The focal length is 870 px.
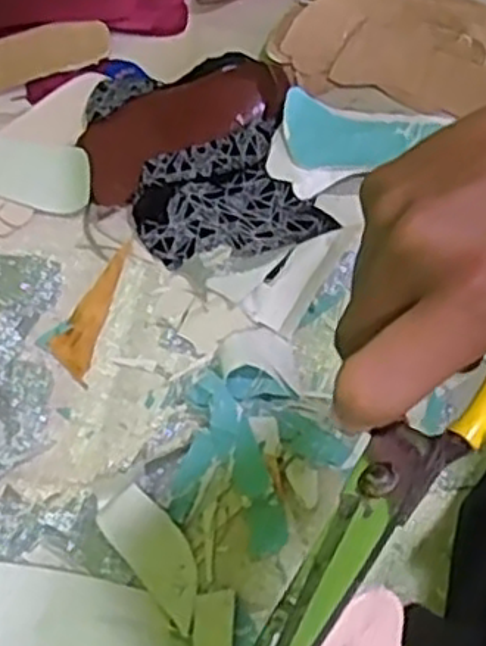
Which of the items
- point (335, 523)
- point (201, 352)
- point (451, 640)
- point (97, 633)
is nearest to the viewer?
point (335, 523)

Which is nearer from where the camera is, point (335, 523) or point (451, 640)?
point (335, 523)

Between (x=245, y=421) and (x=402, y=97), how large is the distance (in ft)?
1.131

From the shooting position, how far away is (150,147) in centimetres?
75.7

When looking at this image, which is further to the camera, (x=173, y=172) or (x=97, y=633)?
(x=173, y=172)

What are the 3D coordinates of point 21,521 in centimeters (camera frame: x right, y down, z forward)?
(-16.2, 14.5, 68.7)

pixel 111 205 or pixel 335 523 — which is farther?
pixel 111 205

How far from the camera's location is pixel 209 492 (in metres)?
0.683

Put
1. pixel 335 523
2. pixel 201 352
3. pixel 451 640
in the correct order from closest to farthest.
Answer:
pixel 335 523
pixel 451 640
pixel 201 352

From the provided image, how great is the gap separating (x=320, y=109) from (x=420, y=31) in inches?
5.31

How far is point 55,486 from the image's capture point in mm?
697

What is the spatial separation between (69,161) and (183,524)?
315mm

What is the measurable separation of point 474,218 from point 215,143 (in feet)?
1.752

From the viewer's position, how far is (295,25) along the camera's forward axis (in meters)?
0.796

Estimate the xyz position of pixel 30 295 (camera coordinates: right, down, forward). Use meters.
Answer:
(-0.176, -0.025, 0.745)

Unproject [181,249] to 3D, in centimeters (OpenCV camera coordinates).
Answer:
(-5.2, -6.4, 75.2)

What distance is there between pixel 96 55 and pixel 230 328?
303 mm

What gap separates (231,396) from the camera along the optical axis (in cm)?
69.9

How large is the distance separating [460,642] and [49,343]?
0.415 meters

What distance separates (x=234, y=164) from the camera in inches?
29.94

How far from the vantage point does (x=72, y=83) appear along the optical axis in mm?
800

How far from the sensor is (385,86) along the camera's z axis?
0.803 m

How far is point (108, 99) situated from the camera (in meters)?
0.779
